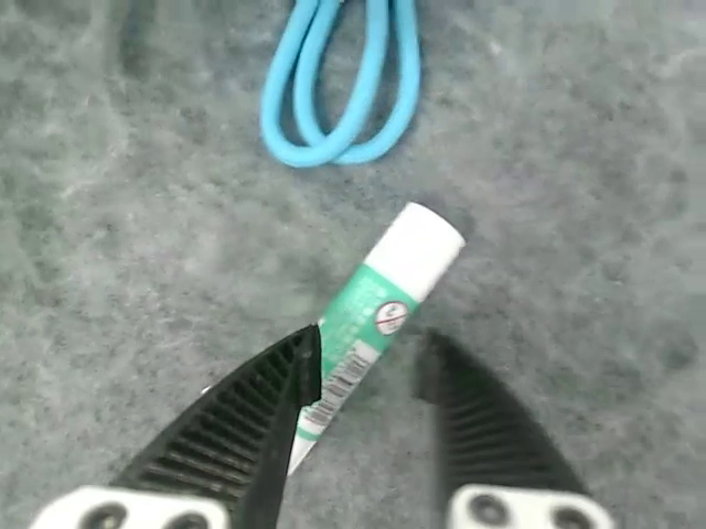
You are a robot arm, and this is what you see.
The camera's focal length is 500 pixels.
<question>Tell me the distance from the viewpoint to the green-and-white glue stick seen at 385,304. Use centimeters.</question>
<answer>about 13.0 cm</answer>
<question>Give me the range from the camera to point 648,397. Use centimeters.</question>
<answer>about 15.6 cm</answer>
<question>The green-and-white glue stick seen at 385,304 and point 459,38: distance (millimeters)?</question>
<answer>about 84 mm</answer>
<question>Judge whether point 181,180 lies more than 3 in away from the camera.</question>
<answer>yes</answer>
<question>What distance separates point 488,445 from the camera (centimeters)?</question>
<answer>about 9.3 cm</answer>
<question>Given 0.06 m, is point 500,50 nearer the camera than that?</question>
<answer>no</answer>
